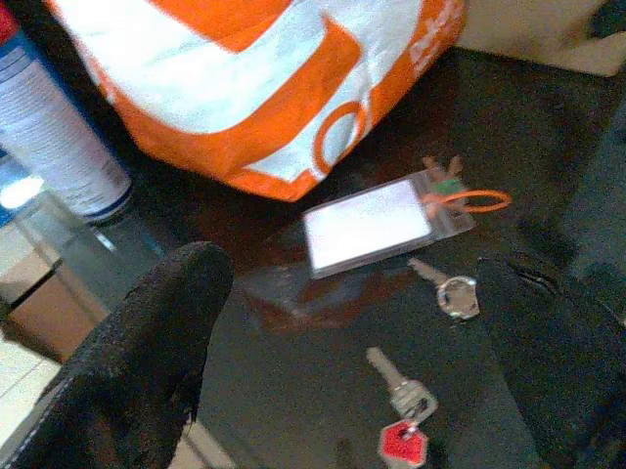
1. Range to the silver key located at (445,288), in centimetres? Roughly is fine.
Looks like 24 cm.
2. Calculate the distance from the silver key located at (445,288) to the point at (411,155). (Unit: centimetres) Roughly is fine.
They're about 12 cm apart.
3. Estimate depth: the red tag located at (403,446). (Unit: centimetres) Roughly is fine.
20 cm.
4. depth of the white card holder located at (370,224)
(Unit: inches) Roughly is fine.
The depth is 11 in.
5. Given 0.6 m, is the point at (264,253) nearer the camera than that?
yes
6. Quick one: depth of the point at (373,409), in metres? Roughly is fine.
I'd estimate 0.21 m.
